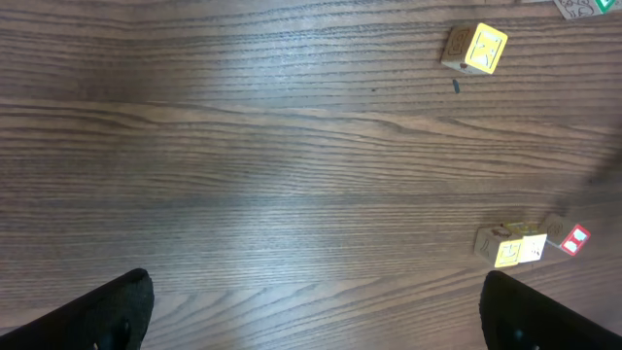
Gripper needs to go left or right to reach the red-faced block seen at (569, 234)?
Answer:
Right.
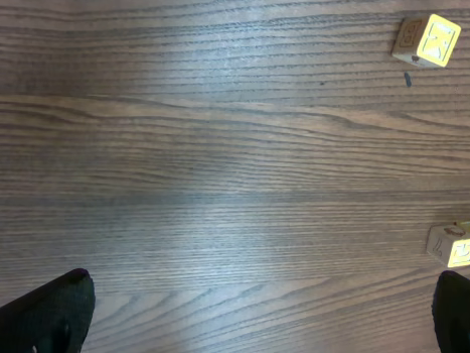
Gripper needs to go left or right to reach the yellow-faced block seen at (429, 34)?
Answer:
Right.
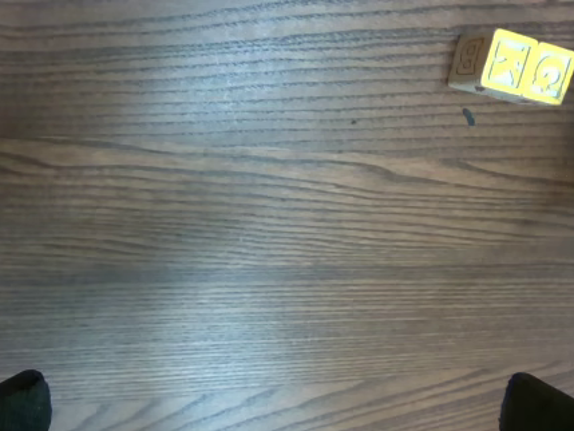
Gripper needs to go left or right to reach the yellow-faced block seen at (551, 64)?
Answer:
Right.
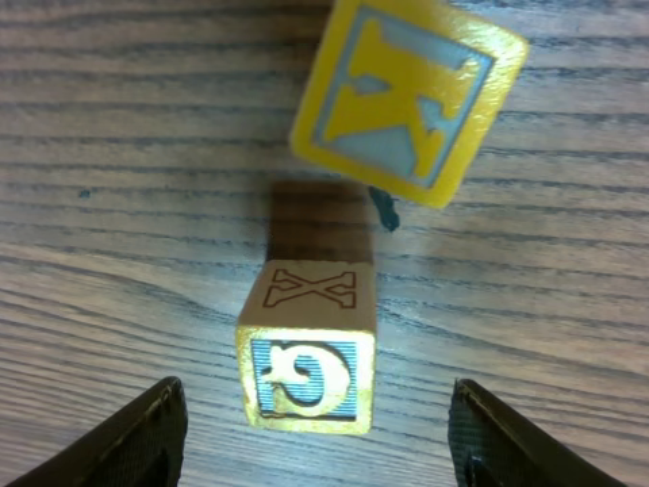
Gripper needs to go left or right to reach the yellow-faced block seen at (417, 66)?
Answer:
Right.
